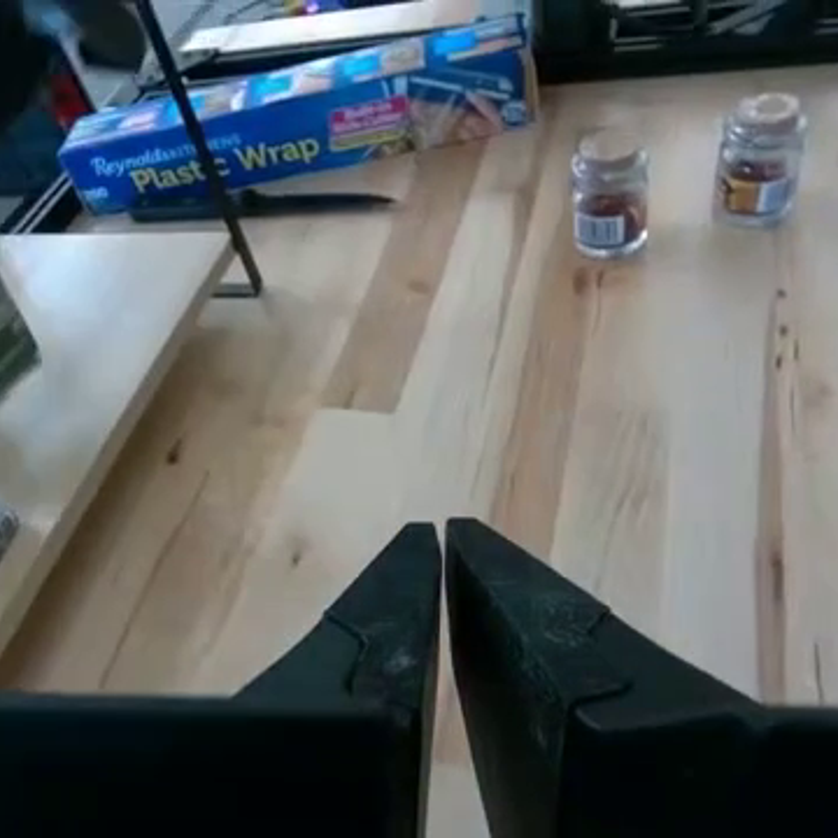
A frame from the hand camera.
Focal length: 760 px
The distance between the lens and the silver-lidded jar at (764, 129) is 376 mm.
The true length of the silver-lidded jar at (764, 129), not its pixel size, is 64 mm.
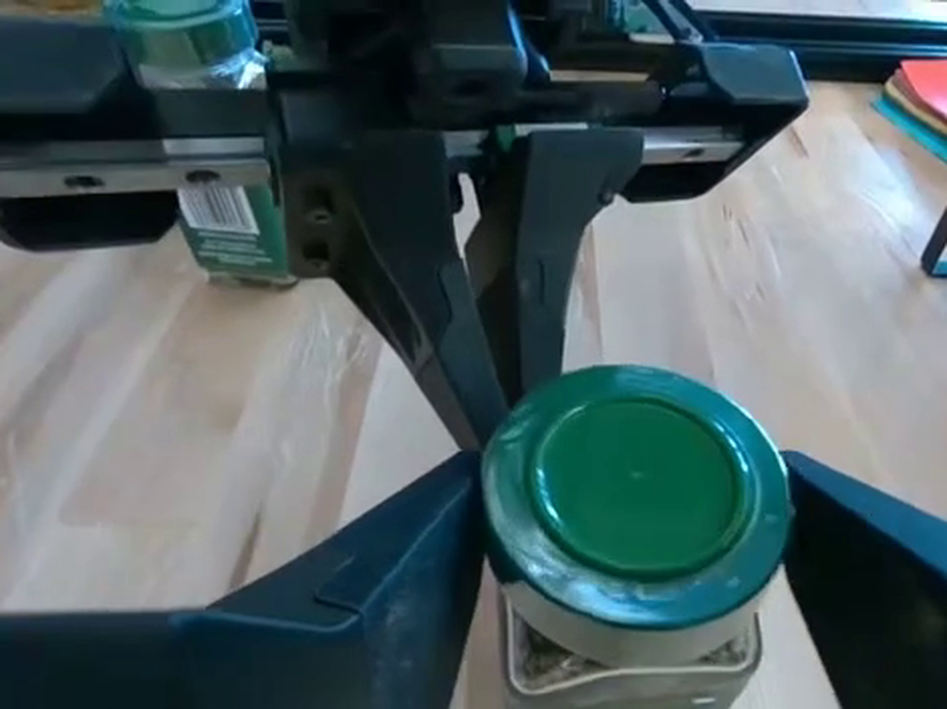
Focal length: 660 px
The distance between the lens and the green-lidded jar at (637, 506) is 89 mm.
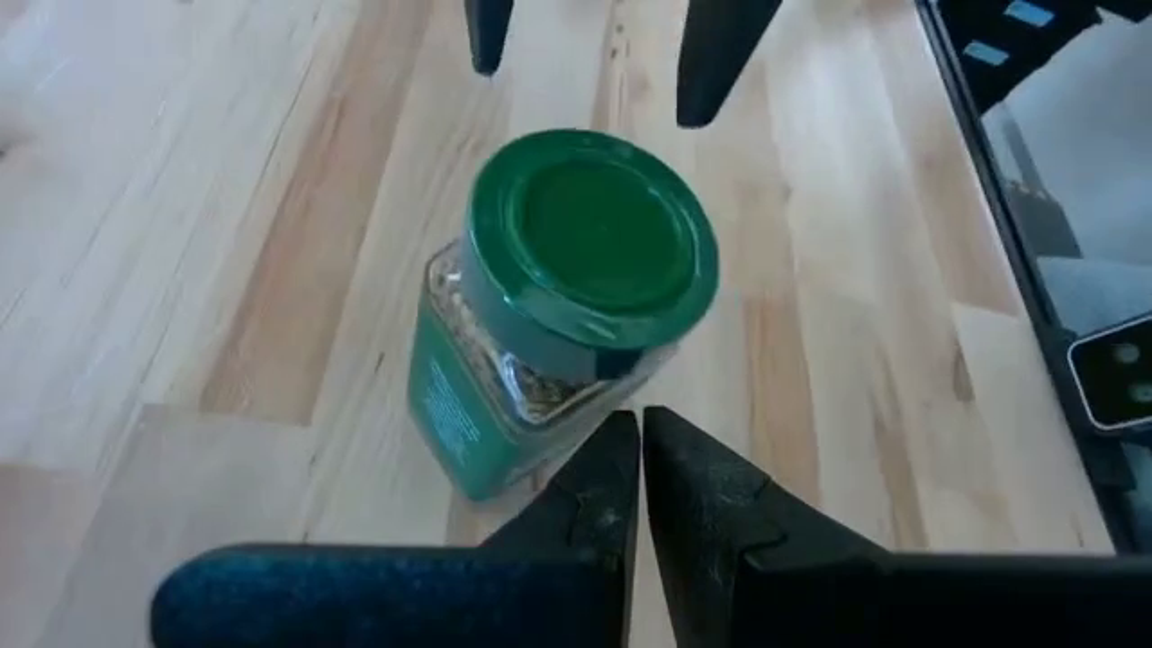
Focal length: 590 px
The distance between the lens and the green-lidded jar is 88 mm.
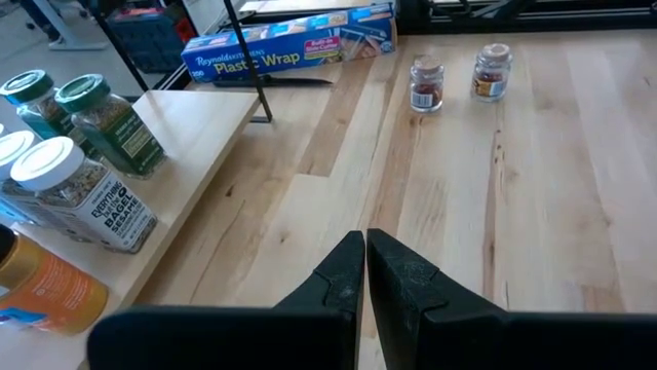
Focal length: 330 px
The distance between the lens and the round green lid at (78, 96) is 299 mm.
